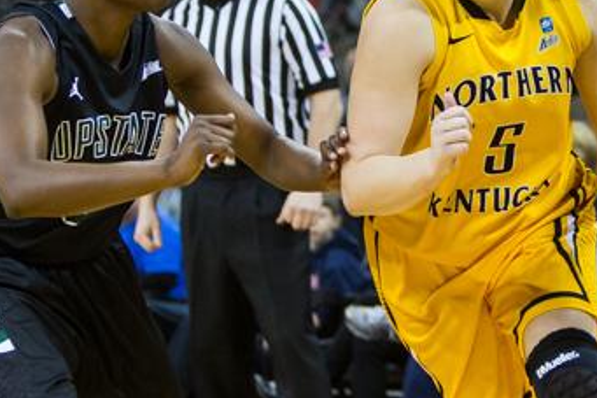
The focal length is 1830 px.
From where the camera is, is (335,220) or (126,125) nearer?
(126,125)

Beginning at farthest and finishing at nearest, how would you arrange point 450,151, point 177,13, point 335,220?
point 335,220
point 177,13
point 450,151

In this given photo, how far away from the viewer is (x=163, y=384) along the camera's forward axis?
3.73m

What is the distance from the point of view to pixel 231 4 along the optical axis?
19.0 feet

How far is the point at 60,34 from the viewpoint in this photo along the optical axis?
362 cm

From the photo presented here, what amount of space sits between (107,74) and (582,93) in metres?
0.98

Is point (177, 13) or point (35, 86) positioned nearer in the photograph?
point (35, 86)

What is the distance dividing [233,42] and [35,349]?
7.83ft

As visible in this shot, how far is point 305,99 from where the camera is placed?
578cm

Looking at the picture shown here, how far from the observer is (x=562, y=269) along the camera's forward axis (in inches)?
142

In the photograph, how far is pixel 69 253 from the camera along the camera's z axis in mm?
3675

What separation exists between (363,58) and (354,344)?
4.26 m

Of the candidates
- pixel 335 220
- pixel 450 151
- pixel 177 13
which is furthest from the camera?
pixel 335 220

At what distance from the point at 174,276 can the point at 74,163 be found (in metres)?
4.66

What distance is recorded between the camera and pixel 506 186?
3623 mm

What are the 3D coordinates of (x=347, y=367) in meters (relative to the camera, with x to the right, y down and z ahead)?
(0.21, 0.73, 7.99)

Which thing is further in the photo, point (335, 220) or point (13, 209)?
point (335, 220)

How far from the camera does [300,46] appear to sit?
5703mm

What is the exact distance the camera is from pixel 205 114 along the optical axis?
3.68 metres

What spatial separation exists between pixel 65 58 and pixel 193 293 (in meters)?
2.21

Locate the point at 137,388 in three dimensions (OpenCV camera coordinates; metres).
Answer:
(-0.33, 0.38, 3.73)

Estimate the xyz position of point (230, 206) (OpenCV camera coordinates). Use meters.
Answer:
(-0.21, 0.02, 5.61)

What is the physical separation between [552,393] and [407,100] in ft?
2.08
